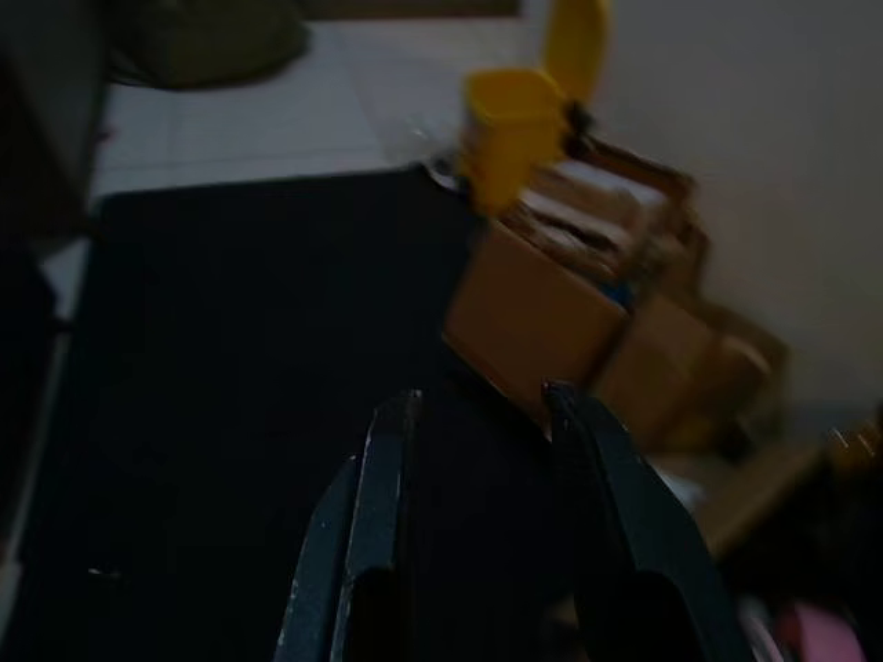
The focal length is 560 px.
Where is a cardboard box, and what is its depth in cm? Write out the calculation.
Position in the image: (529, 323)
Edges: (461, 282), (592, 371)
Span in the image = sqrt((592 - 461)^2 + (371 - 282)^2) = 158 px
Real span: about 24.2 cm
Distance = focal length * real span / span in the image = 560 * 24.2 / 158 = 85.8 cm
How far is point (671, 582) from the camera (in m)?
0.06
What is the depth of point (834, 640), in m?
0.44
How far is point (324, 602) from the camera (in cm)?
6.4
